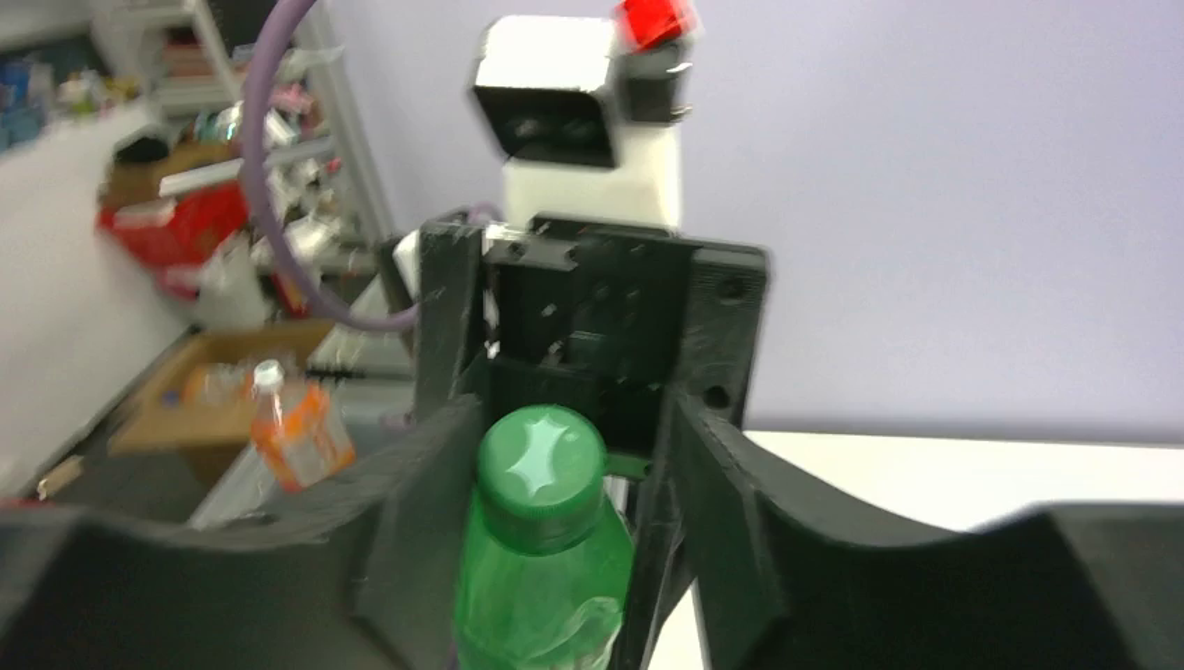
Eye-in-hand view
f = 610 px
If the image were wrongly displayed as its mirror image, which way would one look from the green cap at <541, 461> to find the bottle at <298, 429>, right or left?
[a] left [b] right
[b] right
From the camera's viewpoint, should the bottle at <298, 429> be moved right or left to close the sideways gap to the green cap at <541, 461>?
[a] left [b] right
[b] right
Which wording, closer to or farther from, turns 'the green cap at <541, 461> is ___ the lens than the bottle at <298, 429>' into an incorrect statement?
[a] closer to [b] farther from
[b] farther from
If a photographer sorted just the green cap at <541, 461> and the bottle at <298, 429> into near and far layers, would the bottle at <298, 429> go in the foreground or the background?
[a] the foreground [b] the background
[b] the background
